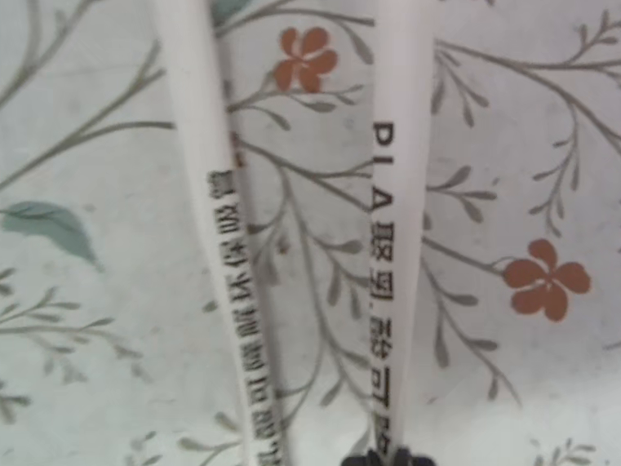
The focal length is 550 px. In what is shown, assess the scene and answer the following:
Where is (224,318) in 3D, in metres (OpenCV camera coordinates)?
(-0.020, 0.019, 0.140)

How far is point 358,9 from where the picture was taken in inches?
4.97

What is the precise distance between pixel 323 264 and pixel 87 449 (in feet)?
0.240

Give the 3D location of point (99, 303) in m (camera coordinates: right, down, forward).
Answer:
(-0.050, 0.015, 0.145)

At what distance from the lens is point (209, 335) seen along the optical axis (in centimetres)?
14.1

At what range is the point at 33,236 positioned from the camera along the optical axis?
0.481ft

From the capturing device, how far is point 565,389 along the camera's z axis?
127 millimetres

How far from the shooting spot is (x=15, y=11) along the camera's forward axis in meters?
0.142

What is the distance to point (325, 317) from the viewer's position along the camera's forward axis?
13.5cm

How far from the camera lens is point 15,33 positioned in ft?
0.466

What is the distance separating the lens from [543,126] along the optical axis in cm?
12.1

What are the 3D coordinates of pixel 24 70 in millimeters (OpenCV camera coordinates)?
(-69, -38, 143)

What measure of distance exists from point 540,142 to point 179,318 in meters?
0.096

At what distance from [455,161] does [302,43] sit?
4.5 cm

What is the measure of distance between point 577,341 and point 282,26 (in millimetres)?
99

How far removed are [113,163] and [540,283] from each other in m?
0.107

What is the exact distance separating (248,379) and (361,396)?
2.8 cm

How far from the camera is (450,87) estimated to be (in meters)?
0.124
